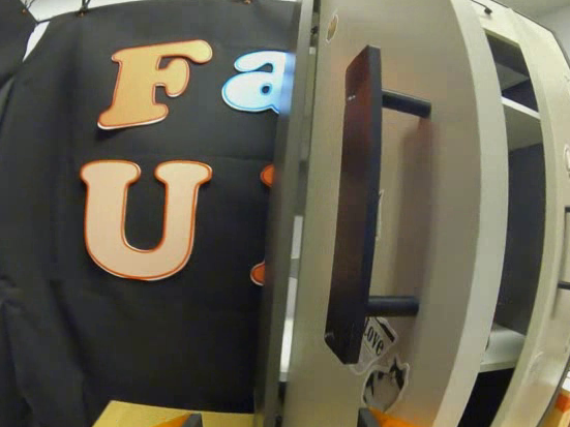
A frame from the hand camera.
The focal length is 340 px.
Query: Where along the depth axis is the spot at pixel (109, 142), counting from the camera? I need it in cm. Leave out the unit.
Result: 71.2
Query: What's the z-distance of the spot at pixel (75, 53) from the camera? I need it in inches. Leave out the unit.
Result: 28.3
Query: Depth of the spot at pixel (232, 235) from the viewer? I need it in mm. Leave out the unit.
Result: 750
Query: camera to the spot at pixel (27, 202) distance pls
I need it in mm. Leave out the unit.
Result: 661
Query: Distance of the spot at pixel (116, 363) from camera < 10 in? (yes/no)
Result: no
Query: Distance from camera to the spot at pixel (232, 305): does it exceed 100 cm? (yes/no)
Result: no
